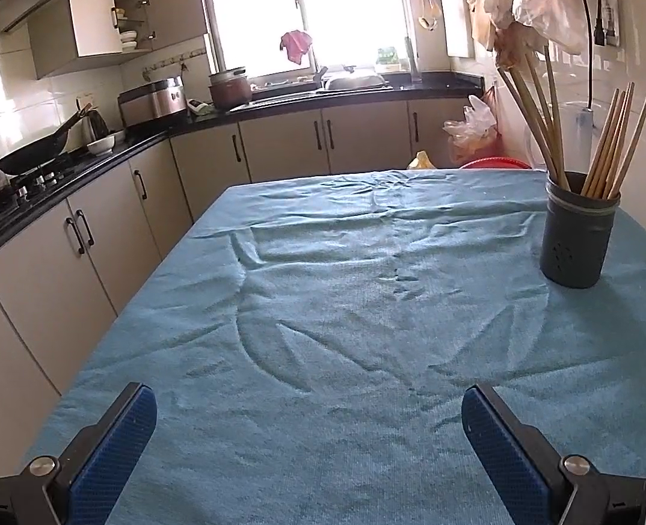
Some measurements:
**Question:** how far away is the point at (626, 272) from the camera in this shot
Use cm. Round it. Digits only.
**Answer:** 32

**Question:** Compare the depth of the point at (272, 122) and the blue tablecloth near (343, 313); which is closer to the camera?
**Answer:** blue tablecloth near (343, 313)

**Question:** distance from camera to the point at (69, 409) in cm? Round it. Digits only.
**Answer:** 25

